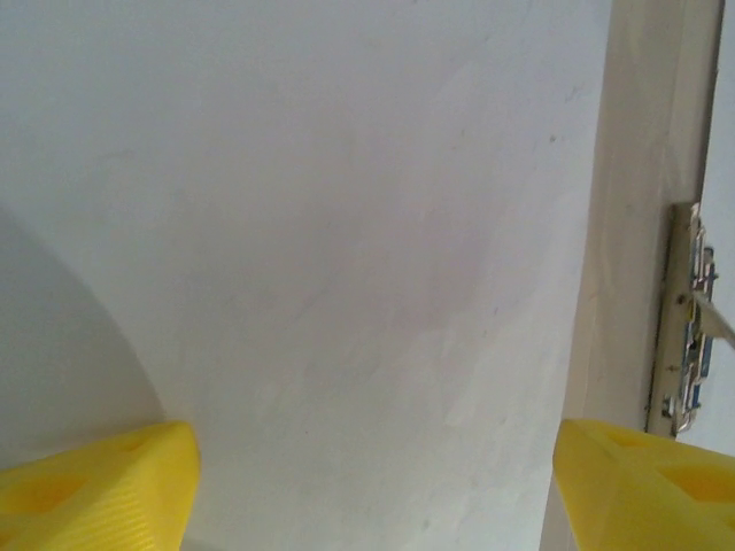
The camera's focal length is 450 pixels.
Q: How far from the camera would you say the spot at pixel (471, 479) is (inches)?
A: 5.2 in
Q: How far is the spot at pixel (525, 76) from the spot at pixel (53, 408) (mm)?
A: 135 mm
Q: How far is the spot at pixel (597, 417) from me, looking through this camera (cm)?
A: 15.5 cm
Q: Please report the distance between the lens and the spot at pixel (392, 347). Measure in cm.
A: 11.4 cm
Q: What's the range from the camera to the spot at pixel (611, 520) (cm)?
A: 7.4 cm
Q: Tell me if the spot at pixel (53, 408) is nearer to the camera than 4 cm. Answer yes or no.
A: No
